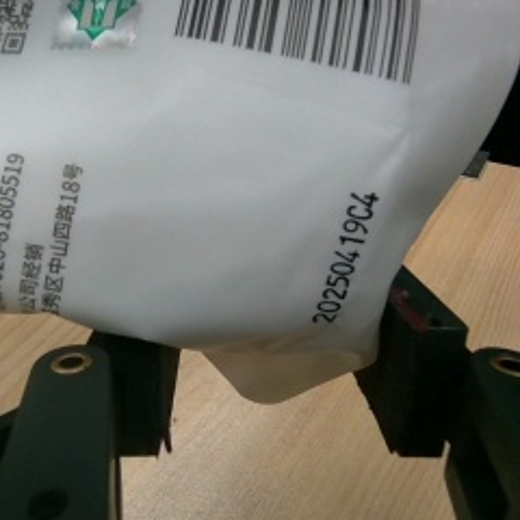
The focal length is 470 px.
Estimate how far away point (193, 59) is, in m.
0.064
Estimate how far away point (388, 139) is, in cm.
6.3
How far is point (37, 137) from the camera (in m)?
0.067
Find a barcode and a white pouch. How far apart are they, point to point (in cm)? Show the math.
Barcode: pixel (352, 35), depth ≈ 6.3 cm
White pouch: pixel (161, 167), depth ≈ 6.4 cm
Difference in the image plane ≈ 3.1 cm
Depth difference = 6.4 - 6.3 = 0.1 cm
Total distance = √(difference in the image plane² + depth difference²) = √(3.1² + 0.1²) = 3.1 cm
